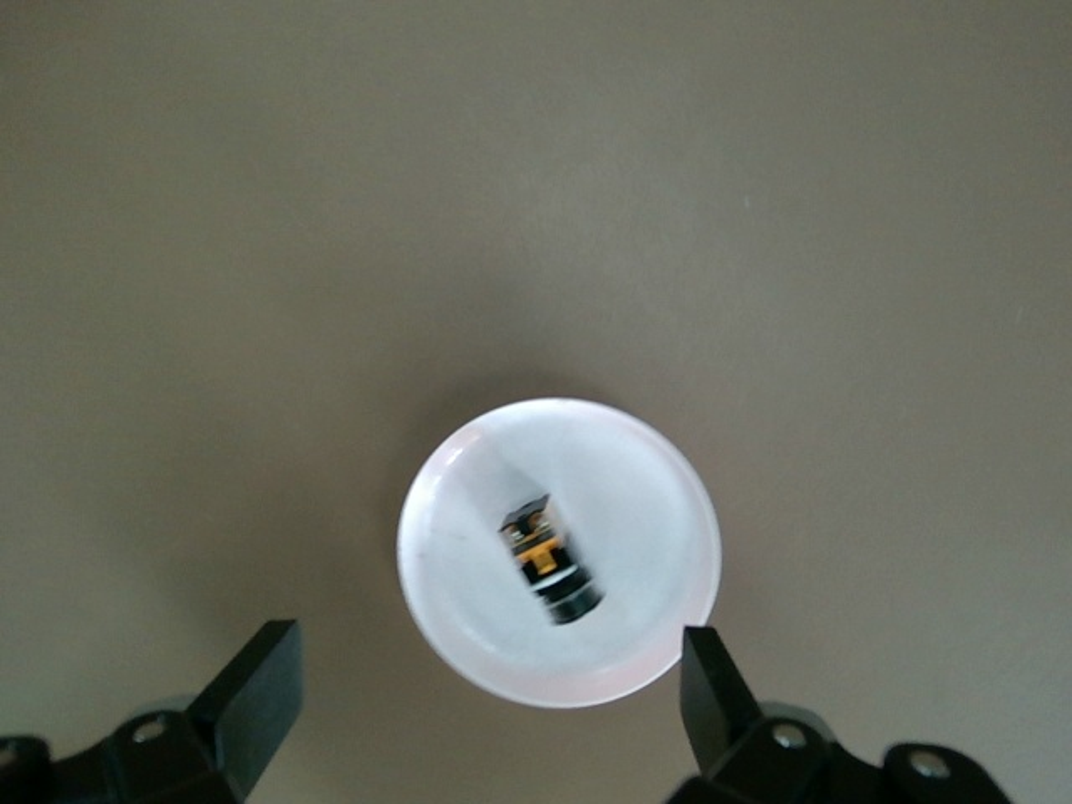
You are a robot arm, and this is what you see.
For the plate at 630,501, is its width over 20 inches? Yes or no? No
What's the z-distance of the plate at 630,501 from the camera? [inches] Tell me briefly. Looks like 14.8 inches.
